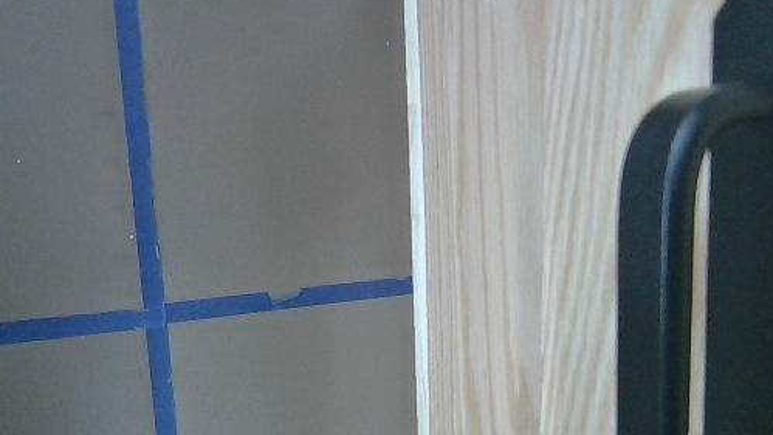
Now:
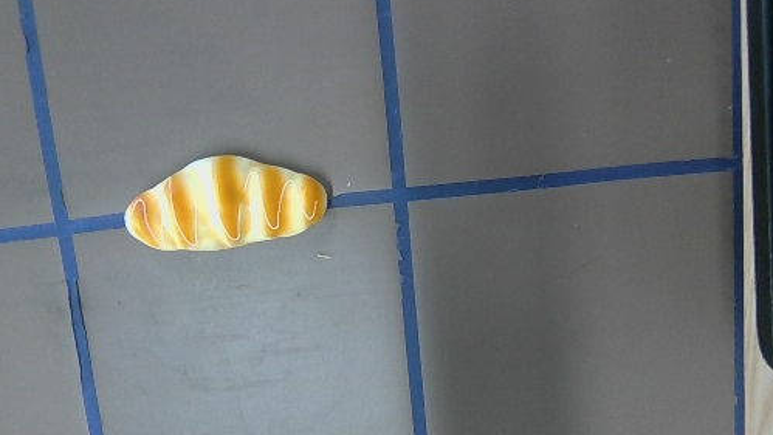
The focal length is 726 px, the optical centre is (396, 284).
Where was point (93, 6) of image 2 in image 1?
out of view
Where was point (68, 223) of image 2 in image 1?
out of view
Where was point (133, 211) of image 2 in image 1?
out of view
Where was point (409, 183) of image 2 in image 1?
out of view
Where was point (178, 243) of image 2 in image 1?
out of view
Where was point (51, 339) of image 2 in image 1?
out of view
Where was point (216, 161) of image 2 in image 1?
out of view
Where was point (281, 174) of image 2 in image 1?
out of view
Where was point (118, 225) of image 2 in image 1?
out of view
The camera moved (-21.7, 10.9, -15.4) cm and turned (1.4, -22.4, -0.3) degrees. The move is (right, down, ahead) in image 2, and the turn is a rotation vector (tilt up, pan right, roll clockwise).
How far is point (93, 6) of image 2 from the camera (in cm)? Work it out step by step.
In image 1: out of view, so can't triangulate
Estimated depth ≈ 48.7 cm
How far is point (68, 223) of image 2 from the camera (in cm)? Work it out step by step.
In image 1: out of view, so can't triangulate
Estimated depth ≈ 51.2 cm
